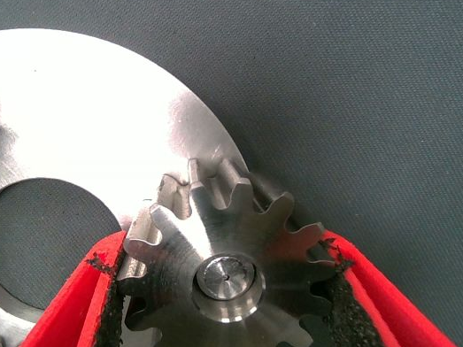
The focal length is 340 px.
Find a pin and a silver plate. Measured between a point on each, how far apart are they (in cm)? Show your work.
Pin: pixel (226, 277), depth: about 7.6 cm
Silver plate: pixel (80, 104), depth: about 10.0 cm
Difference across the image: about 5.8 cm
Depth difference = 10.0 - 7.6 = 2.4 cm
Straight-line distance = sqrt(difference across the image^2 + depth difference^2) = sqrt(5.8^2 + 2.4^2) = 6.3 cm
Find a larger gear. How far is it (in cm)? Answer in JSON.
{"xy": [186, 242], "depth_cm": 7.3}
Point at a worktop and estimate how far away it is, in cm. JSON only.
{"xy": [327, 51], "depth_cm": 10.9}
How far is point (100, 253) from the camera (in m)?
0.081
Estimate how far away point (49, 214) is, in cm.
11.3
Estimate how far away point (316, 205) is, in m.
0.118
